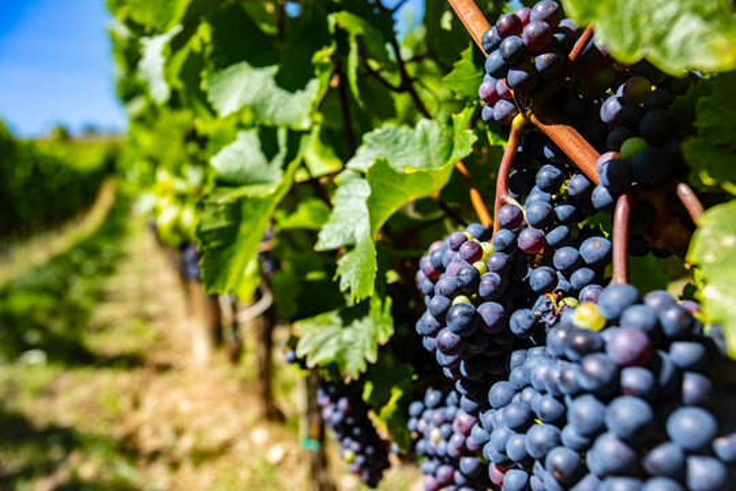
distance from camera to the grape leaf at (387,190)	31.7 cm
real distance the grape bunch at (511,272) to the grape stem at (507,168)	4.3 cm
estimated depth of the blue grape at (691,428)	18.9 cm
real distance the grape leaf at (387,190) to the blue grape at (691,428)	17.3 cm
